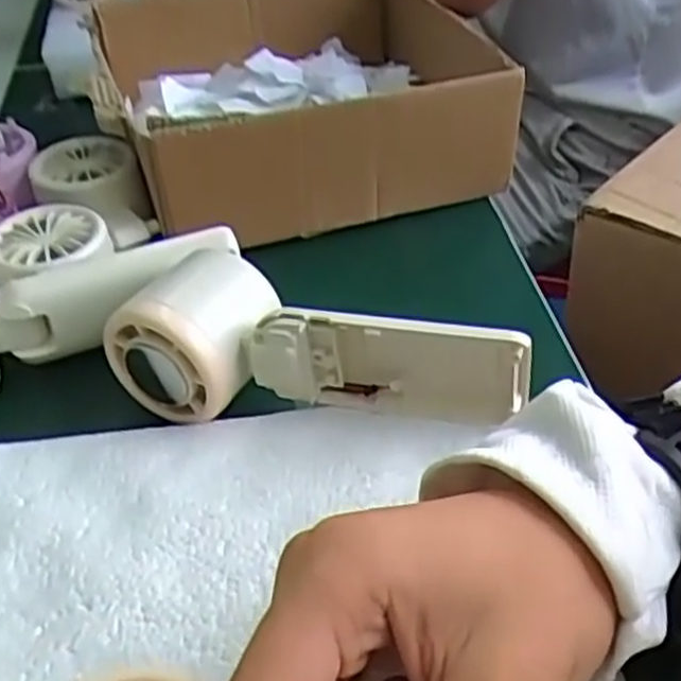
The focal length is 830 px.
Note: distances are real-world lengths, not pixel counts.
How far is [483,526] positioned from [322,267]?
28.1 centimetres

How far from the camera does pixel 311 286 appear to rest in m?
0.475

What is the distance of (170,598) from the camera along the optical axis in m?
0.276

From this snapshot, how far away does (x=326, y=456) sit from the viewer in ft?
1.056

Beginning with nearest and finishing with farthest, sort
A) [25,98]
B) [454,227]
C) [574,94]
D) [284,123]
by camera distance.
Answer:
[284,123], [454,227], [25,98], [574,94]

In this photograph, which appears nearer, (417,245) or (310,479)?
(310,479)

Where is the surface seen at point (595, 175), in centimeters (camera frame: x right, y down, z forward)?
(26.8, -17.3, 87.7)

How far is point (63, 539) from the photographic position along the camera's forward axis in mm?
299

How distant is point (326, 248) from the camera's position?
46.1cm

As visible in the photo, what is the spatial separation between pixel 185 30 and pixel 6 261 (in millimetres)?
272

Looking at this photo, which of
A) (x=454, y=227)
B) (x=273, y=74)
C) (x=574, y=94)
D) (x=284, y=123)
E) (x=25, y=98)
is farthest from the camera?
(x=574, y=94)

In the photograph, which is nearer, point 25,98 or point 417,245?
point 417,245

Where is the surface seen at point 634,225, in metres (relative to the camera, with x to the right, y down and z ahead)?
(0.164, -0.064, 0.462)

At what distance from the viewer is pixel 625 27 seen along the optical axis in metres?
0.779

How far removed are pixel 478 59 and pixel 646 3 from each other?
356mm

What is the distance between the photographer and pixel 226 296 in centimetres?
35.9

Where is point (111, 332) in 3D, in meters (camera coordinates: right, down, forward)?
(-0.091, -0.003, 0.338)

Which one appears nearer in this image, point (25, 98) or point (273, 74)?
point (273, 74)

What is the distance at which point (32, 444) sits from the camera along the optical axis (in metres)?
0.334

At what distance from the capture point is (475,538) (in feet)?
0.660

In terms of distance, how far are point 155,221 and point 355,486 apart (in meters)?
0.191

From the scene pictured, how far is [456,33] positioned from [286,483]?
0.313 metres

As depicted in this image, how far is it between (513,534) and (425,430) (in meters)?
0.123
